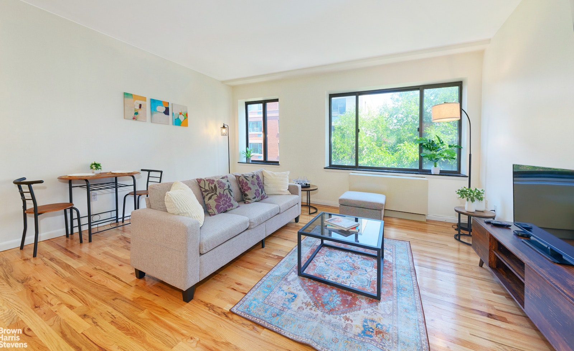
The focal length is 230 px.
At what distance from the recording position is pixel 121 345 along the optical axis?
141cm

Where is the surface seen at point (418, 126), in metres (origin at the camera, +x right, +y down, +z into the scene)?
(2.28, -0.85, 4.04)

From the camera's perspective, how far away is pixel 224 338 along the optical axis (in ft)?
4.83

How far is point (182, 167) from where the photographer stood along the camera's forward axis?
184 inches

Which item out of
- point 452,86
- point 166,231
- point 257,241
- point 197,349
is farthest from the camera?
point 452,86

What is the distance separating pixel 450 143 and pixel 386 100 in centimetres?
130

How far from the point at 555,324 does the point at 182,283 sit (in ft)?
7.46

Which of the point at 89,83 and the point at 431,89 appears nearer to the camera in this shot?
the point at 89,83

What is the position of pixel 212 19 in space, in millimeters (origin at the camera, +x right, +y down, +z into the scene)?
(-904, -1886, 2822)

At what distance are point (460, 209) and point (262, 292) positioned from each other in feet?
8.74

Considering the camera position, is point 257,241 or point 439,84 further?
point 439,84

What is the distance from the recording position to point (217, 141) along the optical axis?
17.8 ft

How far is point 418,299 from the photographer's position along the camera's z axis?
71.8 inches

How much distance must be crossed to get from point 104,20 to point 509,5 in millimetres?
4685

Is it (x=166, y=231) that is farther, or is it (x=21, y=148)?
(x=21, y=148)

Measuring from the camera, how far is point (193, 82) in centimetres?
469

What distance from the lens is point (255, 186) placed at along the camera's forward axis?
3.18 metres

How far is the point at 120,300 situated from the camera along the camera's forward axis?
5.96 ft

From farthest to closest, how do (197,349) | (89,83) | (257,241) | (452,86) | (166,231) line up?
1. (452,86)
2. (89,83)
3. (257,241)
4. (166,231)
5. (197,349)

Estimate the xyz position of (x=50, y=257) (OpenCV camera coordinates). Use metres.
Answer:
(-2.53, 0.88, 2.50)

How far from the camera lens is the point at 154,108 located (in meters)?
4.05

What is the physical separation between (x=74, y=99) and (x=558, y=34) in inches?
199

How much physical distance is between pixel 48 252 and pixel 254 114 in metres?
4.34
